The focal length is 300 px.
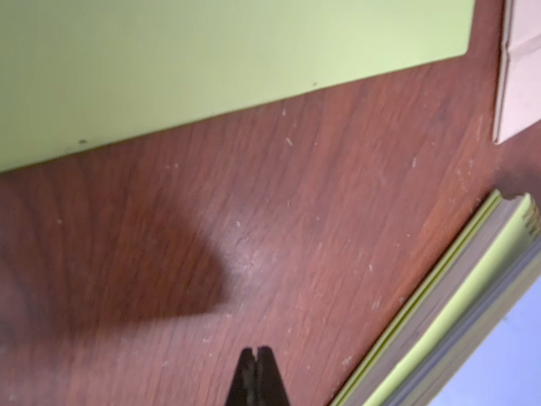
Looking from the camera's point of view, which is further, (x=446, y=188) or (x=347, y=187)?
(x=446, y=188)

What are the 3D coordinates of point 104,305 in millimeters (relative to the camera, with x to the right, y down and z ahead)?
(-50, 28, 90)

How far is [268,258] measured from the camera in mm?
109

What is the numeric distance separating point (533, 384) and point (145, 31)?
0.756 feet

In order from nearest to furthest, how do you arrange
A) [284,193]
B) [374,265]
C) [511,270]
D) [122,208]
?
1. [122,208]
2. [284,193]
3. [374,265]
4. [511,270]

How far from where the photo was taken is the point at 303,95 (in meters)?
0.090

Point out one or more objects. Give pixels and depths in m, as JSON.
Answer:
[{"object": "lime green calendar", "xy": [162, 5], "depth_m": 0.066}]

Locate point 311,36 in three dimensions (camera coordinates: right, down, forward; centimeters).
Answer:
(1.2, -4.5, 8.3)

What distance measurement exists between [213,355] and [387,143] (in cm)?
9.9

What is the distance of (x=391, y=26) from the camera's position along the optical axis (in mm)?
92

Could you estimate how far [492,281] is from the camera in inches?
6.29

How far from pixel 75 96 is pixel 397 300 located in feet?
0.509

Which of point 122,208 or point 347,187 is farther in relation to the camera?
point 347,187

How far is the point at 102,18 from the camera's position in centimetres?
6.3

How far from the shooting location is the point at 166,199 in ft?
0.279

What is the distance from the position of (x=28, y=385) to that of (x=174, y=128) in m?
0.085

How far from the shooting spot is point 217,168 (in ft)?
0.288

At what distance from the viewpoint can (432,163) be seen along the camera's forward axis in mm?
125
